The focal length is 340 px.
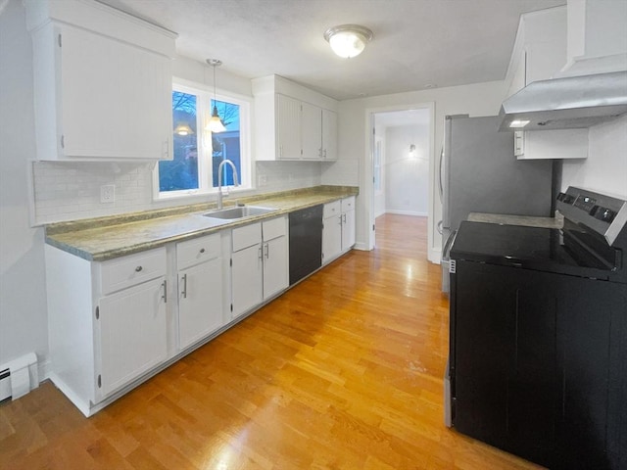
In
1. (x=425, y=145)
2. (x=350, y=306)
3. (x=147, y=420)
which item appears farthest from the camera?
(x=425, y=145)

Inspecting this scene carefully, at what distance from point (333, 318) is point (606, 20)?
244cm

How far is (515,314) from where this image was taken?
1.44 meters

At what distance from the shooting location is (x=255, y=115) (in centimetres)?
379

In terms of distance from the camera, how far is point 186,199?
9.87ft

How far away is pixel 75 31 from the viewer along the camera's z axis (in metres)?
1.87

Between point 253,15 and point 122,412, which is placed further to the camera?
point 253,15

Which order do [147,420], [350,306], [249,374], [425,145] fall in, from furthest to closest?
[425,145]
[350,306]
[249,374]
[147,420]

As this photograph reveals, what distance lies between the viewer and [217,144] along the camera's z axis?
3.41 meters

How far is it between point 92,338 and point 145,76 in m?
1.66

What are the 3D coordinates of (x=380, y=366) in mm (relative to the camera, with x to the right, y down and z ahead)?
(443, 869, 2221)

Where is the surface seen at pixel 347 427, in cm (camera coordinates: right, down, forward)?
(17, 97, 171)

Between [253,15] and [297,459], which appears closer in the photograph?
[297,459]

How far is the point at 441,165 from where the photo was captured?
363 centimetres

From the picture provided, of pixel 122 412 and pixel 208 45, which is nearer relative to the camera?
pixel 122 412

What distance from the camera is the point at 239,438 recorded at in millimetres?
1638

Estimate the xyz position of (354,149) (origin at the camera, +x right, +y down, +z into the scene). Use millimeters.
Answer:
(602, -1270, 4988)

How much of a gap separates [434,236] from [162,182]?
11.2 ft

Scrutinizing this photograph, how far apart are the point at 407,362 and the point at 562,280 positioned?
1202 millimetres

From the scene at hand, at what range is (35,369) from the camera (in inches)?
79.0

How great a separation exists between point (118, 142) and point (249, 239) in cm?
116

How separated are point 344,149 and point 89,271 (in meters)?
4.01

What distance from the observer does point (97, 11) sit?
1.95 m
